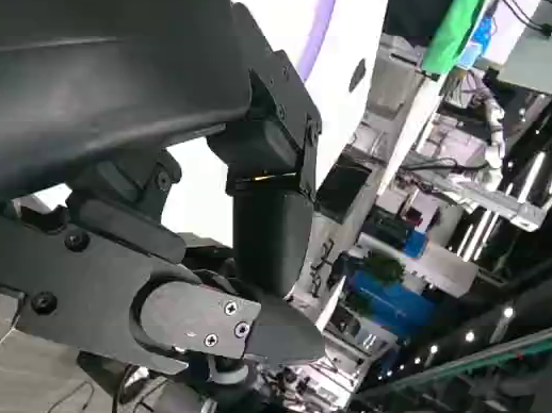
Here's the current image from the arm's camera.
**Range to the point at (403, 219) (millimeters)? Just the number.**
5304

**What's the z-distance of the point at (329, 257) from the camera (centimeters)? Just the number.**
370.6

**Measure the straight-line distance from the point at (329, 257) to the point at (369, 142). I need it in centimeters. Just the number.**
167.9

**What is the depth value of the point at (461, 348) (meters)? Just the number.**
4.718

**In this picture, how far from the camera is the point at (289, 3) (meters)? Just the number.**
0.363

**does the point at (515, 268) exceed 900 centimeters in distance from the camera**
No

